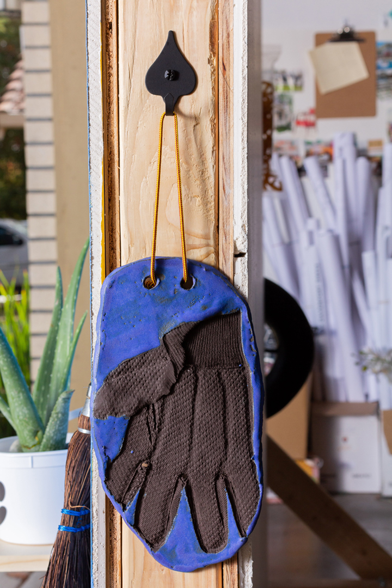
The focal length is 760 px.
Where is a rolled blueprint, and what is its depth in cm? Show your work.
Position in the image: (341, 311)
Endpoints: (325, 232), (359, 401)
Apparent size = sqrt((359 - 325)**2 + (401 - 232)**2) = 172 px
True size ~ 63.0 cm
Distance = focal length * true size / apparent size = 760 * 63.0 / 172 = 278.4 cm
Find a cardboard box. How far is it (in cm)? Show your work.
Position in the image: (348, 446)
Endpoints: (337, 402), (360, 492)
Apparent size = sqrt((360 - 337)**2 + (492 - 402)**2) = 93 px
True size ~ 33.6 cm
Distance = focal length * true size / apparent size = 760 * 33.6 / 93 = 274.6 cm
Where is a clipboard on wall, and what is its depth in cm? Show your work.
Position in the image: (353, 92)
Endpoints: (341, 117), (367, 30)
Apparent size = sqrt((367 - 341)**2 + (117 - 30)**2) = 91 px
True size ~ 33.4 cm
Distance = focal length * true size / apparent size = 760 * 33.4 / 91 = 278.9 cm
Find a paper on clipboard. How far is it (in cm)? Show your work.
Position in the image: (338, 65)
Endpoints: (313, 68), (364, 61)
Apparent size = sqrt((364 - 313)**2 + (68 - 61)**2) = 51 px
True size ~ 18.7 cm
Distance = focal length * true size / apparent size = 760 * 18.7 / 51 = 278.7 cm
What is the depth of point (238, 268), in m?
1.331
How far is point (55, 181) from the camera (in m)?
2.240
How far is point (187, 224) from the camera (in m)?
1.327
